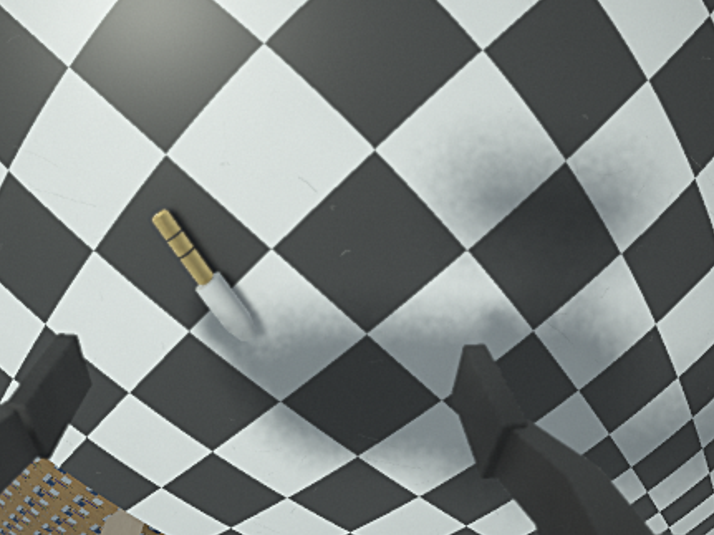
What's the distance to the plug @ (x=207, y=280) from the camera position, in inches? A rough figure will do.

~6 in.

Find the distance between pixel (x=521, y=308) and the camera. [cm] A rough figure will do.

~17 cm.

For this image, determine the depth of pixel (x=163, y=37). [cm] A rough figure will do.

~12 cm.

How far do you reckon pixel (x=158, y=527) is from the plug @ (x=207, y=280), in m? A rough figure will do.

~0.19 m.

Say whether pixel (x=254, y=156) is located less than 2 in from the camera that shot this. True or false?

False.

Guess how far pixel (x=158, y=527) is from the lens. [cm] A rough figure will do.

~22 cm.

